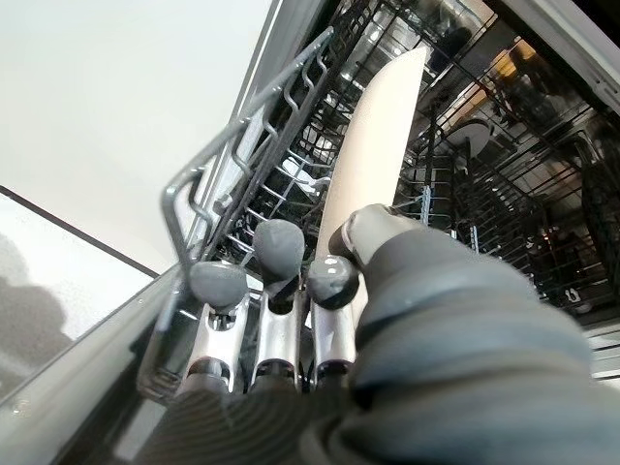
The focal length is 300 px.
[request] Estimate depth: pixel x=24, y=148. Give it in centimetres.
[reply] Estimated at 42.9 cm.
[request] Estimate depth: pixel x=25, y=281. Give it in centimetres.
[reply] Estimated at 53.3 cm.
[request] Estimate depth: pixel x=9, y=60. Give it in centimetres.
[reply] Estimated at 31.8 cm.
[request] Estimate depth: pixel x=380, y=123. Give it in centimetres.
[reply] Estimated at 16.7 cm.
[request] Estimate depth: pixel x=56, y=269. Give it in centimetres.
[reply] Estimated at 56.1 cm.
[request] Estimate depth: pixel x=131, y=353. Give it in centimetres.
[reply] Estimated at 22.0 cm.
